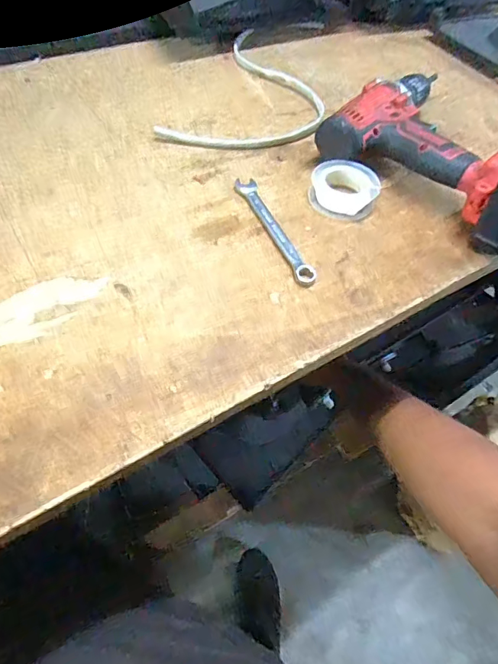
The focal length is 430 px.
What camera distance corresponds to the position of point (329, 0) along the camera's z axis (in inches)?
25.95

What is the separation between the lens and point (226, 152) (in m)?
0.433

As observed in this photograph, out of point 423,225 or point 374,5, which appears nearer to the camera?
point 423,225

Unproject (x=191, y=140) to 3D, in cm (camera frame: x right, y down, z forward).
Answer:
(-5.9, -19.5, 44.2)

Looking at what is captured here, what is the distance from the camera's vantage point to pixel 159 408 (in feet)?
0.868

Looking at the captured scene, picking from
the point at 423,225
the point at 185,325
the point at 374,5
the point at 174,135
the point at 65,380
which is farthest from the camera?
the point at 374,5

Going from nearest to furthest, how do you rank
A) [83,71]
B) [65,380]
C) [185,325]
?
[65,380]
[185,325]
[83,71]

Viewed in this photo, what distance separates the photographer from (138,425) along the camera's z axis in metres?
0.257

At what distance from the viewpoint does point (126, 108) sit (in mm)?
468

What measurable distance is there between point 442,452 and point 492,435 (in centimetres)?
59.6

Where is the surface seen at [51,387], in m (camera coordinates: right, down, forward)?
(-0.122, 0.034, 0.267)

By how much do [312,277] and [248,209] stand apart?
0.095m

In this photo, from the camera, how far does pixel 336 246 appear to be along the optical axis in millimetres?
362

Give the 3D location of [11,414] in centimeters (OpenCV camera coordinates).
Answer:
(-14.0, 4.9, 25.5)

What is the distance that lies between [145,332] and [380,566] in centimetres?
93.9

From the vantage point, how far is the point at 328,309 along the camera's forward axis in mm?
321

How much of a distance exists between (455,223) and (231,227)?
0.669 feet

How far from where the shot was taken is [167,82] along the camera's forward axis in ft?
1.670

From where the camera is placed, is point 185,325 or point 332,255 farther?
point 332,255

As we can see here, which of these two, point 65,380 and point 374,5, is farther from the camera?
point 374,5

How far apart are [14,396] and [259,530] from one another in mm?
809

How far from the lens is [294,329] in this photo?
306 mm

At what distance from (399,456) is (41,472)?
31.0cm
